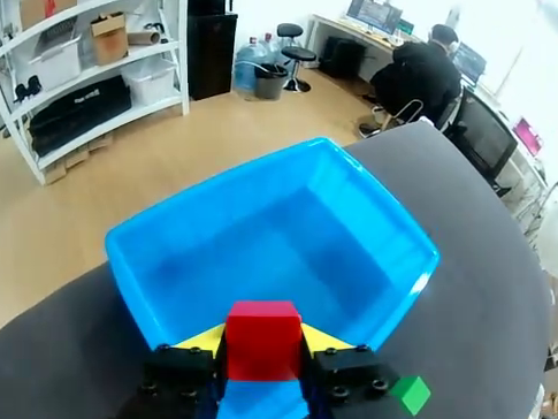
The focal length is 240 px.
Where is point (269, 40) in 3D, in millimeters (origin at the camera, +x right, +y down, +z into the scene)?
(-50, -1455, 1713)

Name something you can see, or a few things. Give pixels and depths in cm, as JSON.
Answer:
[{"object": "red cube", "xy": [264, 341], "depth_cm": 9.2}]

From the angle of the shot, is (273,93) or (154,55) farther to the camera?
(273,93)

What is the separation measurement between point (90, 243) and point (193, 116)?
41.37 inches

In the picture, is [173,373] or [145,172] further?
[145,172]

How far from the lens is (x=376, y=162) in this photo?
1.183 ft

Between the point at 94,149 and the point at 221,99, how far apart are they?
98.8 cm

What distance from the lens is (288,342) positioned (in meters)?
0.092

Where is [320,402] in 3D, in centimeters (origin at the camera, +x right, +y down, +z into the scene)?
(1.5, 6.2, 6.0)

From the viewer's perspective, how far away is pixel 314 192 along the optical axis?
0.926ft

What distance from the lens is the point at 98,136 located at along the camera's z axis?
118.8cm

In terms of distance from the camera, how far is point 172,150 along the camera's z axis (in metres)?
1.276

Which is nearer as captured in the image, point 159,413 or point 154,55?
point 159,413

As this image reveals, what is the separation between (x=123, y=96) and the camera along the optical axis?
115.4cm

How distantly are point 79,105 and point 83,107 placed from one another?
0.045 m

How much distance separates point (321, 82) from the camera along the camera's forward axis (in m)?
2.242

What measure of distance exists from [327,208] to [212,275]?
147 millimetres

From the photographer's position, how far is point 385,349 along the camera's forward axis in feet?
0.629
